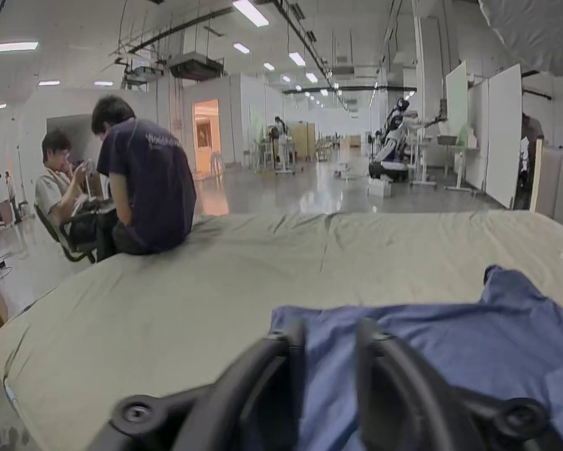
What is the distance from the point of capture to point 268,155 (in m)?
6.748

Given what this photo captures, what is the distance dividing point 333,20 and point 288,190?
5.608m

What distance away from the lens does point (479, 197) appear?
2648 mm

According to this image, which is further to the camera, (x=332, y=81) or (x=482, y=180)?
(x=332, y=81)

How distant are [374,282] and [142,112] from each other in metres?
8.360

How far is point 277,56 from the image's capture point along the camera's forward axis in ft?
21.454

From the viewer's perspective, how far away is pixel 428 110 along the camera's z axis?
4495 millimetres

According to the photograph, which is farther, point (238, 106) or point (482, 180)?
point (238, 106)

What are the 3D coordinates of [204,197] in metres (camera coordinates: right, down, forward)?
(-1.405, -0.485, 4.255)

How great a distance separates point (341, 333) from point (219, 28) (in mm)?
8001

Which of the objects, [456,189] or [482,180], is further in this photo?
[456,189]

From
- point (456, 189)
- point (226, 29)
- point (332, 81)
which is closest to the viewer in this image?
point (456, 189)

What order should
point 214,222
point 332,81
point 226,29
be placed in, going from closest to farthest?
point 214,222 < point 226,29 < point 332,81

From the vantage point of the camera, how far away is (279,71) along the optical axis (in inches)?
274.21

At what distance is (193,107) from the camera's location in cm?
694.4

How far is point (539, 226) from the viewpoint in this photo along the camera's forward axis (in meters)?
0.594

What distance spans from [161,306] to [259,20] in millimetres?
5320

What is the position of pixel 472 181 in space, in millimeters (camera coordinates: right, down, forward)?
(3116, -726, 3036)

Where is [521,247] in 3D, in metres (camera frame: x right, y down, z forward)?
(0.781, 0.084, 0.511)

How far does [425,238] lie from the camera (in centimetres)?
70.2

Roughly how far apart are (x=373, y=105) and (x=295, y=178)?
145.61 inches

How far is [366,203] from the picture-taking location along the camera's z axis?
2891mm

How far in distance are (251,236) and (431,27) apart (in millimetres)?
6748
